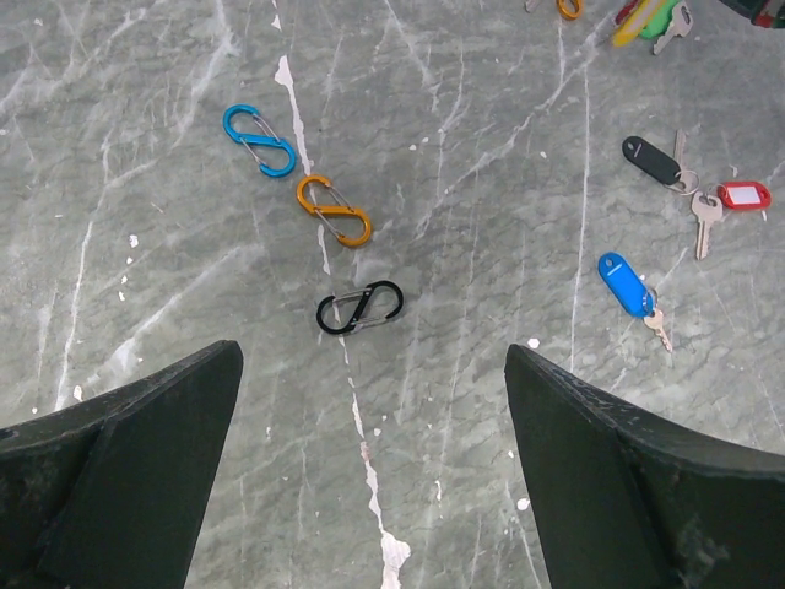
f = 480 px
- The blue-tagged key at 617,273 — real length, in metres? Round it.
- 0.05 m
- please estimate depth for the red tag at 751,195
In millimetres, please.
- 361 mm
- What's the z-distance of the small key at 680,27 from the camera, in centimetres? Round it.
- 38 cm
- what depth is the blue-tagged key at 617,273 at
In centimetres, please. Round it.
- 32 cm
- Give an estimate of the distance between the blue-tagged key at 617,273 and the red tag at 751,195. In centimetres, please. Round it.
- 14 cm
